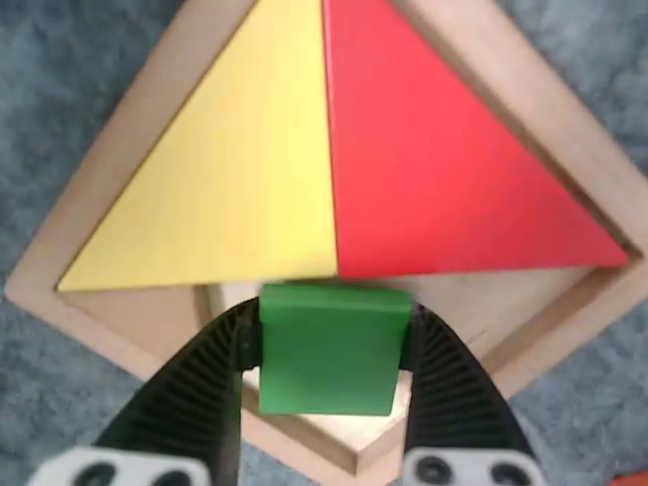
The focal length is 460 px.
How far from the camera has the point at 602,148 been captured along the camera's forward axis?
0.10 meters

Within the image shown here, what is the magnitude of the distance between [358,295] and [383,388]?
2.7cm

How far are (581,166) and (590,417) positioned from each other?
0.287 feet

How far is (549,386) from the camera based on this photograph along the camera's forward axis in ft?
0.45

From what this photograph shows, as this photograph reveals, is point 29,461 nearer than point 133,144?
No

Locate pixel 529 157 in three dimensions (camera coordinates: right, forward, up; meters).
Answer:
(0.042, 0.098, 0.018)

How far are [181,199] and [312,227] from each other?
3.0cm

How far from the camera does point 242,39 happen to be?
8.9 cm

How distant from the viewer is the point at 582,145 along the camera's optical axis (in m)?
0.10

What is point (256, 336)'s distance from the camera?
108mm

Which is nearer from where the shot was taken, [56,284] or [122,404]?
[56,284]

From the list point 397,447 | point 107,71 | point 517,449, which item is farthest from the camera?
point 397,447

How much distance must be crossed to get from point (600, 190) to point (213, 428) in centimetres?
9.4

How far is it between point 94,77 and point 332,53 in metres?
0.05

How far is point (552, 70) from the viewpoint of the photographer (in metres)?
0.10

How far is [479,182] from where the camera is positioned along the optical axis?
10.0cm

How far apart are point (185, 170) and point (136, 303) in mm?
38

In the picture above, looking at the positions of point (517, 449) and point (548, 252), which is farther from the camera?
point (548, 252)

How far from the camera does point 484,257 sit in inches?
4.25

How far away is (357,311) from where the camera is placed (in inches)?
4.21

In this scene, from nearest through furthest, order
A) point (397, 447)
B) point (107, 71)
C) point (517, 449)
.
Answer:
point (517, 449) < point (107, 71) < point (397, 447)

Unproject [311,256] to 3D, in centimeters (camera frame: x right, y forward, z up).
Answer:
(-0.5, 10.8, -0.3)

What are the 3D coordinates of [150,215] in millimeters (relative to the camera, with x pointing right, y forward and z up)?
(-41, 103, 6)
